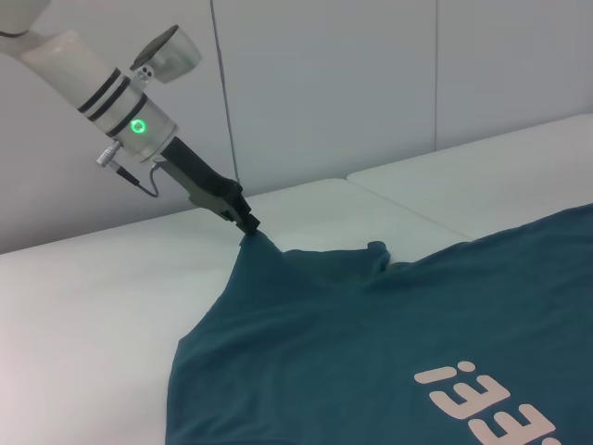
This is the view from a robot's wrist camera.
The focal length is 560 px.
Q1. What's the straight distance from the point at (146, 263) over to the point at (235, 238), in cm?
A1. Roughly 12.0 cm.

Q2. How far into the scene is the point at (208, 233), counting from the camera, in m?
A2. Roughly 0.782 m.

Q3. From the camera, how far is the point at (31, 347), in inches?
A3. Roughly 21.8 in.

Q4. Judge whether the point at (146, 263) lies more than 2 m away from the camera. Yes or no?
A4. No.

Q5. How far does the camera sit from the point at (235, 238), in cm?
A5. Roughly 75.5 cm.

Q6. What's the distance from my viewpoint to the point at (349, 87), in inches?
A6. Roughly 36.9 in.

